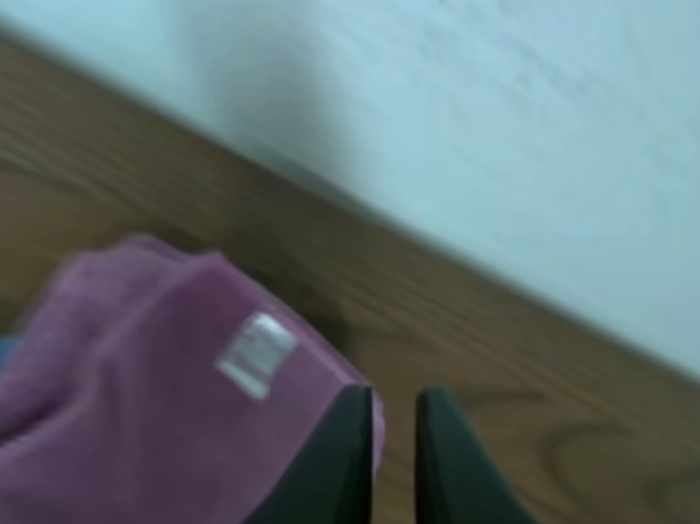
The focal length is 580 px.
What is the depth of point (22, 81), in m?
0.308
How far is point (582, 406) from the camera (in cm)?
43.1
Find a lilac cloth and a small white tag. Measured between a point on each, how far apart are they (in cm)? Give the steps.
Lilac cloth: at (111, 435), depth: about 19.6 cm
Small white tag: at (260, 349), depth: about 23.9 cm
Difference across the image: about 4.5 cm
Depth difference = 23.9 - 19.6 = 4.3 cm
Distance = sqrt(difference across the image^2 + depth difference^2) = sqrt(4.5^2 + 4.3^2) = 6.2 cm
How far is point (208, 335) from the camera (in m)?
0.230
